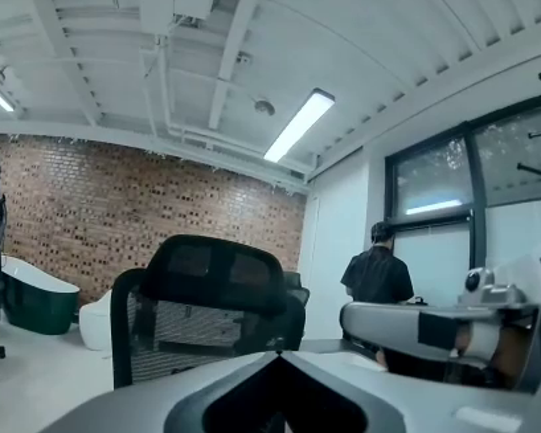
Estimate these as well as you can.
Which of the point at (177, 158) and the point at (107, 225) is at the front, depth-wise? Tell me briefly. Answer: The point at (107, 225) is closest.
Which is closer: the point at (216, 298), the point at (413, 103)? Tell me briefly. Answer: That would be the point at (216, 298).
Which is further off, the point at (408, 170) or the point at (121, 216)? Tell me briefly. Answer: The point at (121, 216) is further away.
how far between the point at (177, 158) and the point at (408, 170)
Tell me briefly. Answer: Just about 2.9 metres.
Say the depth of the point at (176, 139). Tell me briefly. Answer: 2.7 metres from the camera.
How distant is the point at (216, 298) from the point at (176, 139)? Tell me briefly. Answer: Best guess: 2.8 metres.
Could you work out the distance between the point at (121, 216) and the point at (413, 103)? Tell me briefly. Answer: About 3.4 metres, straight-line.
